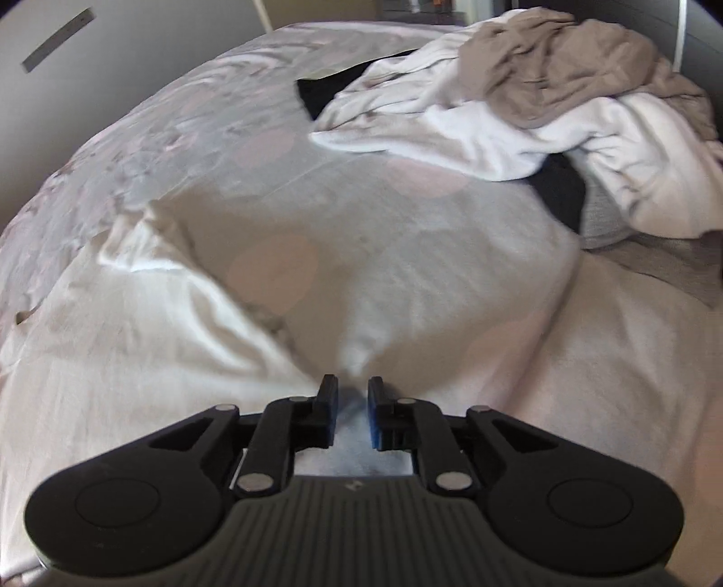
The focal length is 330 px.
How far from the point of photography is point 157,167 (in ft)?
1.264

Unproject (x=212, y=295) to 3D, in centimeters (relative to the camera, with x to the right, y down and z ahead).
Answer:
(-10.0, -0.6, 22.2)

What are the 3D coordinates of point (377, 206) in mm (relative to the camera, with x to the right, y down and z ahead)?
(16, -72, 242)

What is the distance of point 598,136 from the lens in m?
0.164

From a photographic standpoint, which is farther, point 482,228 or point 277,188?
point 277,188

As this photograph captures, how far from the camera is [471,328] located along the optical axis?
175 mm

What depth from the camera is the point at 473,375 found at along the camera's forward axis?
16.0 centimetres

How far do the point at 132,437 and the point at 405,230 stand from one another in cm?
23.5

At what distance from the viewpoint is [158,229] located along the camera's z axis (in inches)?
10.83

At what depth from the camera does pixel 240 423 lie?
8.5 centimetres

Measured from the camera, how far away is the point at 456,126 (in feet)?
0.821

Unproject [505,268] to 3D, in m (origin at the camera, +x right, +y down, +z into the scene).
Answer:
(0.091, -0.022, 0.190)

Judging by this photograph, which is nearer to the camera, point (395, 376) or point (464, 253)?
point (395, 376)

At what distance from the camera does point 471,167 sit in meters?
0.238

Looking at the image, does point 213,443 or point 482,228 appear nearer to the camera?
point 213,443

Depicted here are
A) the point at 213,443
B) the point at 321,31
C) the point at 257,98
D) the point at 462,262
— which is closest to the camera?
the point at 213,443

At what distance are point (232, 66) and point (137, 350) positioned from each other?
713 millimetres

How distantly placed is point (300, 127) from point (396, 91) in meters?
0.112

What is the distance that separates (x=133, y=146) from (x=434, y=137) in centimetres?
56.3

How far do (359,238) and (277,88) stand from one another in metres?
0.365

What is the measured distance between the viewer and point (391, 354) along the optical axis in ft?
0.585

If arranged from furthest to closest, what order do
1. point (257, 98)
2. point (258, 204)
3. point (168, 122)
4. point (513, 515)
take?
1. point (168, 122)
2. point (257, 98)
3. point (258, 204)
4. point (513, 515)

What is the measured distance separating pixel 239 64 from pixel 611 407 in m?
0.865
